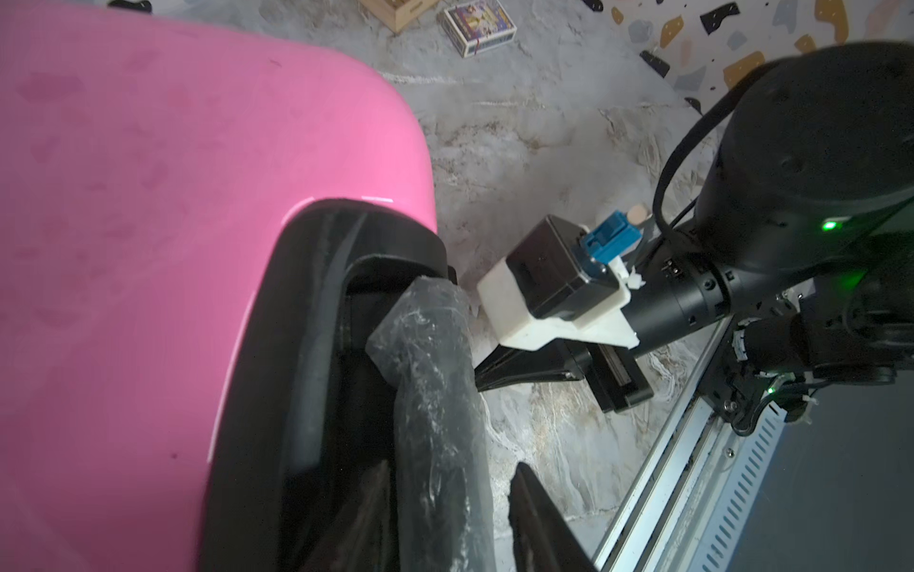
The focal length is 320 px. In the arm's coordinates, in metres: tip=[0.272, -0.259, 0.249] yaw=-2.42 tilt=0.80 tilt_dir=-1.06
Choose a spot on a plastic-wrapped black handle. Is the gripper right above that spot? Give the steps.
Plastic-wrapped black handle: pixel (434, 370)
Going straight down, the gripper lands at: (452, 476)
Error right in the picture ≈ -0.006 m
Error up in the picture ≈ 0.028 m
Picture right, in the arm's axes = (cos(yaw), sin(yaw)) = (cos(-2.42), sin(-2.42)) = (-0.751, -0.661)
Picture up, in the arm's axes = (-sin(yaw), cos(yaw)) = (0.661, -0.751)
Move = error right × picture right + error up × picture up = -0.006 × (-0.751, -0.661) + 0.028 × (0.661, -0.751) = (0.023, -0.017) m
Goal = tip + move = (0.272, -0.259) + (0.023, -0.017) = (0.295, -0.276) m
Distance to move = √(0.023² + (-0.017)²) = 0.029 m
Lined up (within 0.02 m)? 0.029 ≥ 0.02, so no
